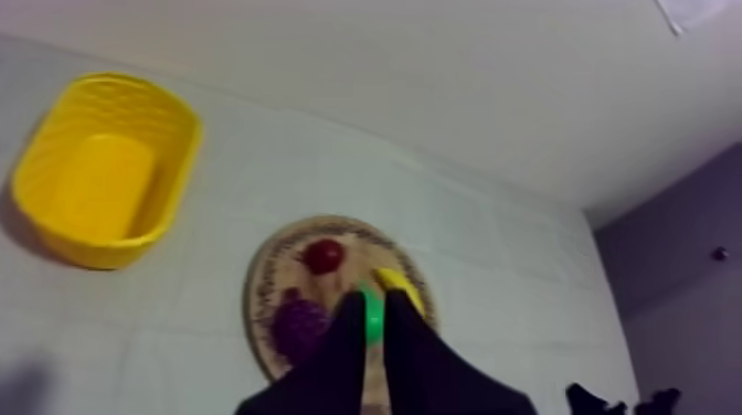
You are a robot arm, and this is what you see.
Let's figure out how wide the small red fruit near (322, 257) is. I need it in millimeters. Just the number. 63
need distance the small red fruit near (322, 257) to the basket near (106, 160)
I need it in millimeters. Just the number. 342
